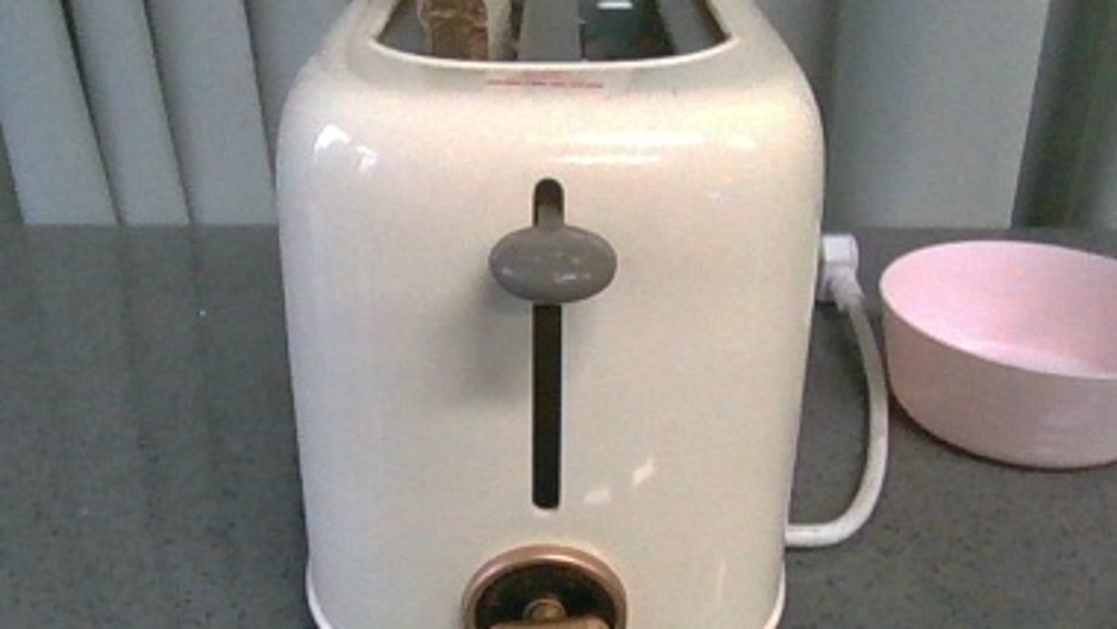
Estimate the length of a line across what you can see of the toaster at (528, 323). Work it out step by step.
Physical size ≈ 11.6 cm
Edge pixels: (289, 323), (809, 323)
Size in pixels = 809 - 289 = 520 px
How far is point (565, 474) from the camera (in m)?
0.258
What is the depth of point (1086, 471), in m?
0.408
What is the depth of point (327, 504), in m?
0.281
